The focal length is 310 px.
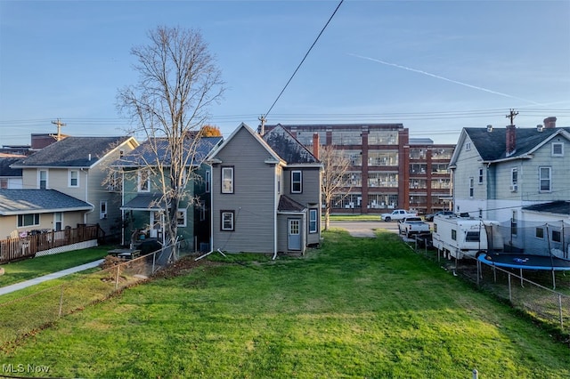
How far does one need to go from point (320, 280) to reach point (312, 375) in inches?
315

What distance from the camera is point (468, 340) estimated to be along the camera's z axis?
343 inches

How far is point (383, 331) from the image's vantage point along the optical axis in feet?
30.5

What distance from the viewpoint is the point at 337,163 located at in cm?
4319

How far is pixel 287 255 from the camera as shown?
20.7m

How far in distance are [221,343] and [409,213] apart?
40378mm

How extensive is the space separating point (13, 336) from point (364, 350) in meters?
9.47

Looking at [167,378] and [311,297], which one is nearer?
[167,378]

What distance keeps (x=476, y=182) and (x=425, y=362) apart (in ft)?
77.3

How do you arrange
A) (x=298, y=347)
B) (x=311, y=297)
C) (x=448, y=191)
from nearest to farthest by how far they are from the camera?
(x=298, y=347) → (x=311, y=297) → (x=448, y=191)

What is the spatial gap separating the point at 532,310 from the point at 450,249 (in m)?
8.05

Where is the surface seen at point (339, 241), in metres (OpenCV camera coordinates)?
(4.57, 4.35, 26.27)

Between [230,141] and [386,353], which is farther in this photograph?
[230,141]

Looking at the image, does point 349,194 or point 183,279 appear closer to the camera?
point 183,279

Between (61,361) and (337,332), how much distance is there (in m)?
7.08

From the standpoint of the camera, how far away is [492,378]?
695 centimetres

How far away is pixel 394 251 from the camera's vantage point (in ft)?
73.5

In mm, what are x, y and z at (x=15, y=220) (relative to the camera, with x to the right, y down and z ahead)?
(-16921, 1930, 19766)

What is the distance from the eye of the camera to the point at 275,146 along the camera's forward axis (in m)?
25.5

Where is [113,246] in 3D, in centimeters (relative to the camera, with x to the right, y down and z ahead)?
(-1274, 427, 2339)

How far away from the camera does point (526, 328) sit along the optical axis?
9523 millimetres

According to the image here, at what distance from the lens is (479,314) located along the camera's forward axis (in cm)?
1069

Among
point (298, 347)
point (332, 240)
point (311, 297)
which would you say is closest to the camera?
point (298, 347)
